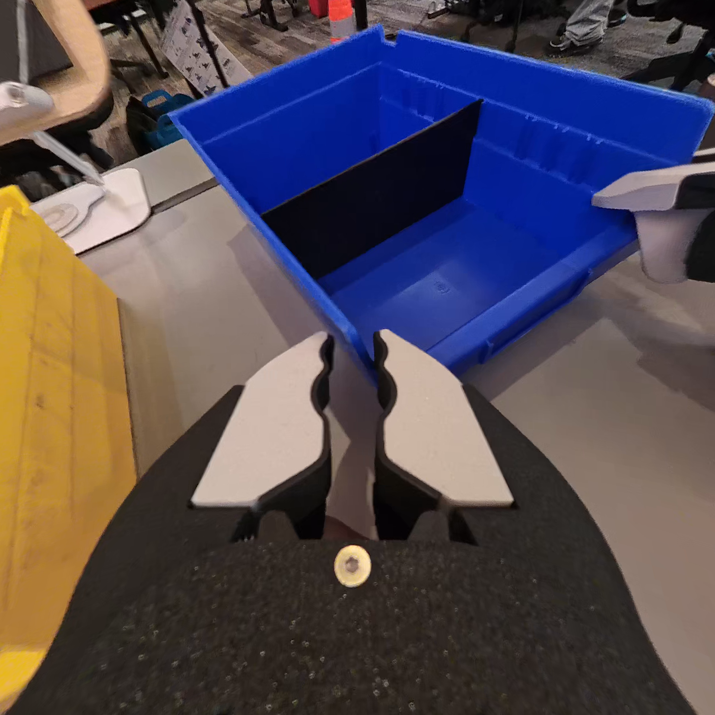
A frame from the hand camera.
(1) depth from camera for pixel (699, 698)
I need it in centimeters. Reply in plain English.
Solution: Seen from the camera, pixel (699, 698) lies at a depth of 11.9 centimeters.
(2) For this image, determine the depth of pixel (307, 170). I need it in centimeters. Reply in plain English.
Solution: The depth of pixel (307, 170) is 32.1 centimeters.
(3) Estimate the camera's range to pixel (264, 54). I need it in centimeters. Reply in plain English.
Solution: Seen from the camera, pixel (264, 54) lies at a depth of 273.1 centimeters.
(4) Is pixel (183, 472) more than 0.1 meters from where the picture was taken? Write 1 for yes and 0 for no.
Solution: 0
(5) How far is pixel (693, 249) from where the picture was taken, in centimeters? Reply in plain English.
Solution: Pixel (693, 249) sits 15.6 centimeters from the camera.
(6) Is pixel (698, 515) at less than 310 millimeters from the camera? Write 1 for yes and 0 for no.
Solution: 1
